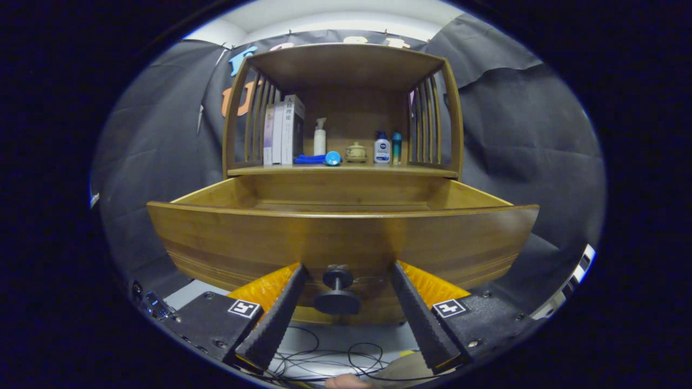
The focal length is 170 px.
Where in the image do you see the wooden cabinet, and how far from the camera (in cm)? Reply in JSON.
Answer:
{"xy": [346, 70], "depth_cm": 41.7}

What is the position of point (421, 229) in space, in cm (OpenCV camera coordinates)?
(6.0, 3.2, 13.6)

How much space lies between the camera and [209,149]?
85.3cm

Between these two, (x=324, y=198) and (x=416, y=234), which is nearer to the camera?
(x=416, y=234)

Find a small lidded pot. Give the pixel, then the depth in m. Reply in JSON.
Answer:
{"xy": [356, 152], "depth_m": 0.589}

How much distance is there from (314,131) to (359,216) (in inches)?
22.85

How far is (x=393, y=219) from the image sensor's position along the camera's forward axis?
0.131 m

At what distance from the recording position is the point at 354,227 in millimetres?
133

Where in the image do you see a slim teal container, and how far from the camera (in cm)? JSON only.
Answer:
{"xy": [397, 147], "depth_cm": 63.1}

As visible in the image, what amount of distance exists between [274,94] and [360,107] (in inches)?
13.67

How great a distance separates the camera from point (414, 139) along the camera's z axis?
609mm

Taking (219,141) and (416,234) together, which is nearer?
(416,234)

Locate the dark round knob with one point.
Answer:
(337, 294)

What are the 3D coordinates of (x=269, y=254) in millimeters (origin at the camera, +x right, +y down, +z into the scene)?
(-75, 62, 140)

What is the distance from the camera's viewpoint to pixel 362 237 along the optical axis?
136 mm

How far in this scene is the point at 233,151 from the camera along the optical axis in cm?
34.0

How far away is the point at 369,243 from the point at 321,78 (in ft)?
2.083

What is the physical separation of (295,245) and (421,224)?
4.20 inches

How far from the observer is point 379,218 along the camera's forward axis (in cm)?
13.1

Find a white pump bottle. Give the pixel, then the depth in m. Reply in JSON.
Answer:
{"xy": [320, 138], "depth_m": 0.598}

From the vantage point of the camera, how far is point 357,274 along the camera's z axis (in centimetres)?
14.8

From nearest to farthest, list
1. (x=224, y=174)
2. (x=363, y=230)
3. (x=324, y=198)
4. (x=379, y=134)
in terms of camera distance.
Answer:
(x=363, y=230) → (x=224, y=174) → (x=324, y=198) → (x=379, y=134)
